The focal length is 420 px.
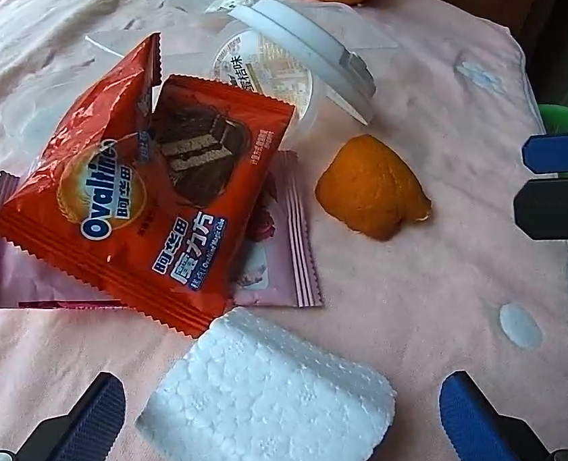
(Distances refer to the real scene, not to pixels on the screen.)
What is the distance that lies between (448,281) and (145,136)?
0.139 metres

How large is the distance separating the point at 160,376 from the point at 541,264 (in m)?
0.184

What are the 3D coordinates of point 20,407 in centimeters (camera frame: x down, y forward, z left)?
(6.2, 11.8, 9.5)

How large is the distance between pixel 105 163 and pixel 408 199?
0.124 meters

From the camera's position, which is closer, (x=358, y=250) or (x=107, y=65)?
(x=358, y=250)

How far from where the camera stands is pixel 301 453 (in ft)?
0.324

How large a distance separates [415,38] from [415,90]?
0.328 ft

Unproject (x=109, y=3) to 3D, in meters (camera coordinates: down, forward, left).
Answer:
(-0.220, 0.328, 0.164)

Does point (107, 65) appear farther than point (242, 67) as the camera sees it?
Yes

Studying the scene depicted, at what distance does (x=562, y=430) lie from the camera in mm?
129

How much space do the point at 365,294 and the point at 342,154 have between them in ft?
0.213

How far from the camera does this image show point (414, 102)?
0.258m

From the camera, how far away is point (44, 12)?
0.330 m

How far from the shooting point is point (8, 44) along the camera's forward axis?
11.16 inches

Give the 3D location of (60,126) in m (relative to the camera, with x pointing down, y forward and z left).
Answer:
(-0.042, 0.142, 0.086)

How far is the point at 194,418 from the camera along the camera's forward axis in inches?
4.11

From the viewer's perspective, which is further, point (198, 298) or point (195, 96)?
point (195, 96)

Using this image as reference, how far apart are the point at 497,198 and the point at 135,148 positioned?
0.183m

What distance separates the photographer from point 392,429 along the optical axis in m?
0.129

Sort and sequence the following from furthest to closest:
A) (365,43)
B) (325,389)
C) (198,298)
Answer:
(365,43) → (198,298) → (325,389)

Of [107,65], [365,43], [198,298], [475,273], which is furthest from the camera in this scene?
[365,43]

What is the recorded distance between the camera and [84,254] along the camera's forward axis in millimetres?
124

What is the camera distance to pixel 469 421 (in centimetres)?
8.8
